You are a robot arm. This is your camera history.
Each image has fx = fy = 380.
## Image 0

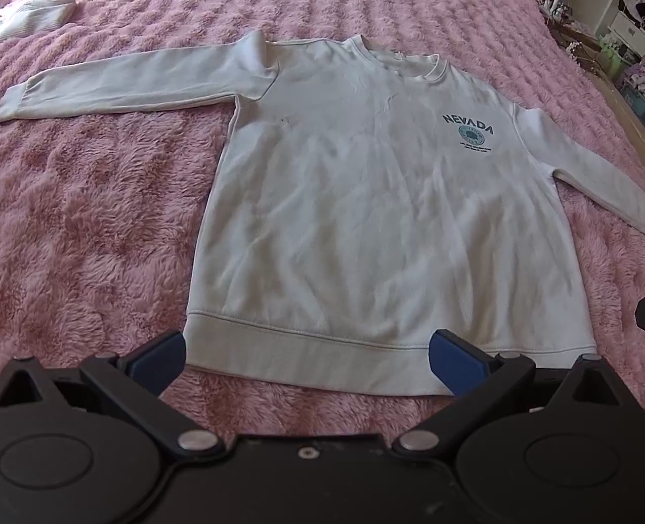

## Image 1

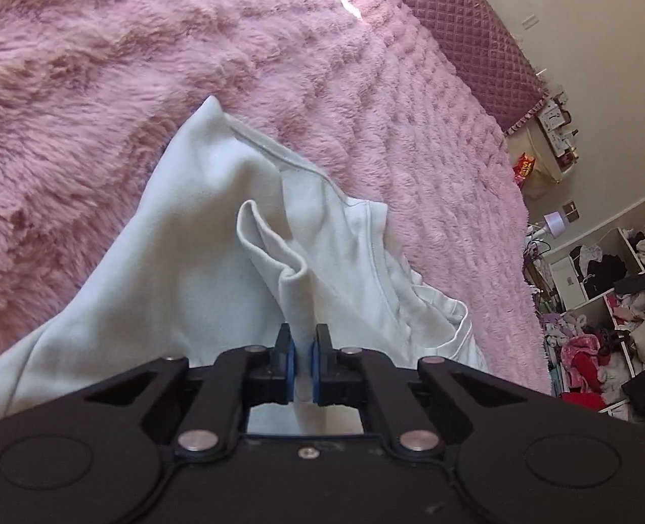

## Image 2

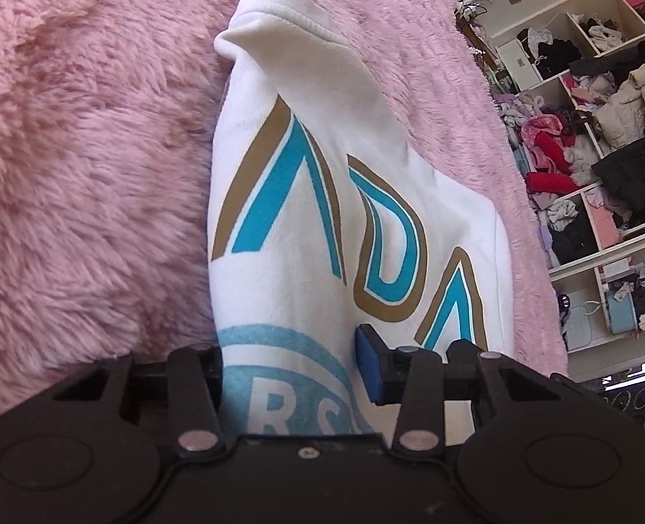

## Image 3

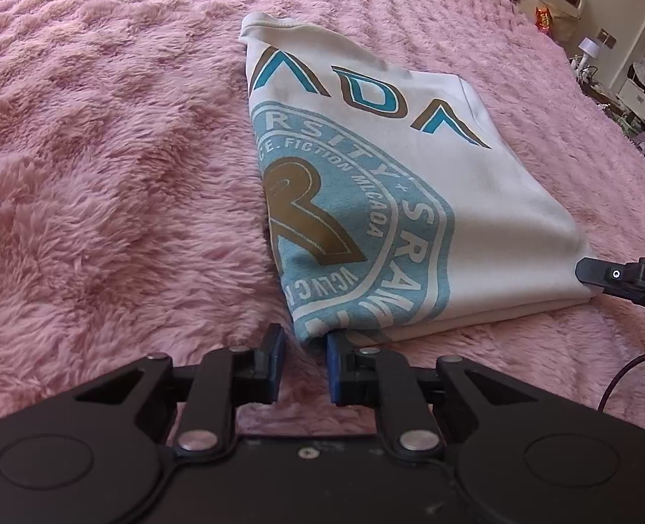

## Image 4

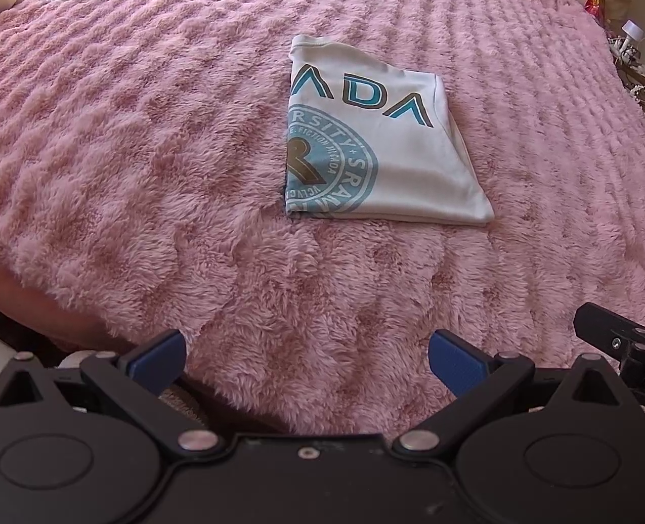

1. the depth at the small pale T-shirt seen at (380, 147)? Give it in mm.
Approx. 456 mm
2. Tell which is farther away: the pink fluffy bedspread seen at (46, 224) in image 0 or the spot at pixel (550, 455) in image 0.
The pink fluffy bedspread seen at (46, 224) in image 0
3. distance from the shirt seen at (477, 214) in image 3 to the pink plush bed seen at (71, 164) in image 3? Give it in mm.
Approx. 248 mm
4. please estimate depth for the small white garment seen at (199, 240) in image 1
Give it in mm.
Approx. 173 mm
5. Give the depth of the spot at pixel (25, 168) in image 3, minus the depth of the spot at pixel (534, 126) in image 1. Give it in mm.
-1503 mm
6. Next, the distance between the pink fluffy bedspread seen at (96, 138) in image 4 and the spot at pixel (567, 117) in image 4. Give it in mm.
Approx. 865 mm
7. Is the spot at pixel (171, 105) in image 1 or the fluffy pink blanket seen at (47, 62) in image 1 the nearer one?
The fluffy pink blanket seen at (47, 62) in image 1
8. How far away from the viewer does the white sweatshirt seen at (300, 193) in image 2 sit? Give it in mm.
Approx. 130 mm
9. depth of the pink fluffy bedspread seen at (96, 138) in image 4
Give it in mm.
Approx. 400 mm
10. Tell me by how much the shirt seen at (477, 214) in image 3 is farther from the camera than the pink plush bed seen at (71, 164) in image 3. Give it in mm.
Approx. 49 mm
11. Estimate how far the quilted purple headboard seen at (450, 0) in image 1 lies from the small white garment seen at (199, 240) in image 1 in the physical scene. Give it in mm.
Approx. 1739 mm
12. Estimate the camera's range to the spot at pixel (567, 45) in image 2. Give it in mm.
Approx. 1851 mm
